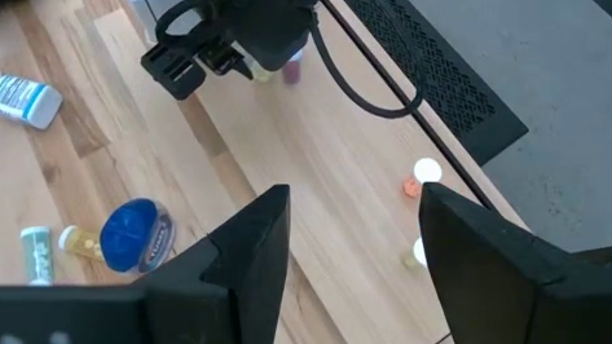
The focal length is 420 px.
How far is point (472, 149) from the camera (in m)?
0.811
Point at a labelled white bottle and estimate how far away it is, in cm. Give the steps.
Position in the image: (17, 97)
Opposite edges: (9, 118), (23, 78)
Span in the image = √((23 − 9)² + (118 − 78)²) = 42 px
Physical span ≈ 5.1 cm
Depth = focal length × physical span ÷ span in the image = 420 × 5.1 ÷ 42 = 51.0 cm
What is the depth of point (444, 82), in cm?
87.3
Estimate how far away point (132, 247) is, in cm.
38.3
